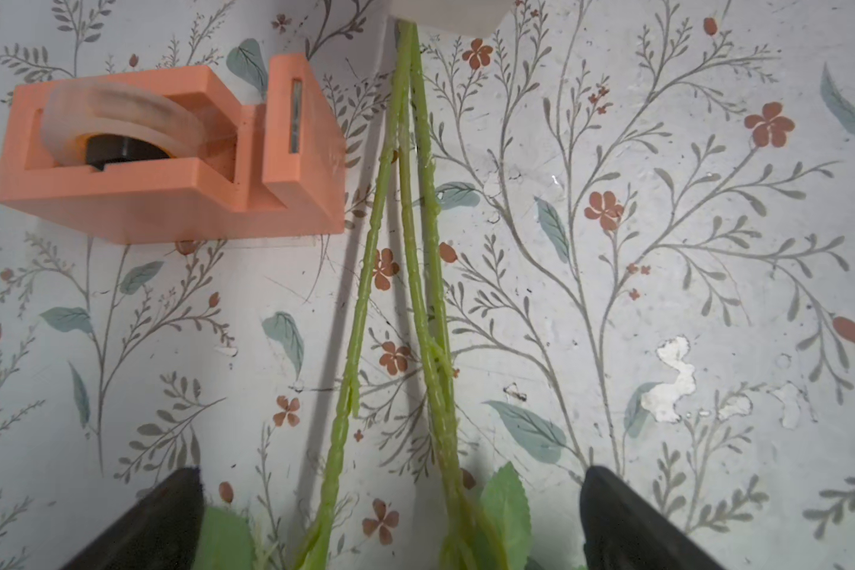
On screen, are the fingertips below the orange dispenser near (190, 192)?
yes
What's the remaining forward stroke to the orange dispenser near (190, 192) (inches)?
2.3 in
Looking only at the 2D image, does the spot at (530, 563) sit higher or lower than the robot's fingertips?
lower
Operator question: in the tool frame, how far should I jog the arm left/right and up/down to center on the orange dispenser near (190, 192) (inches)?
left 2.6 in, then up 2.0 in
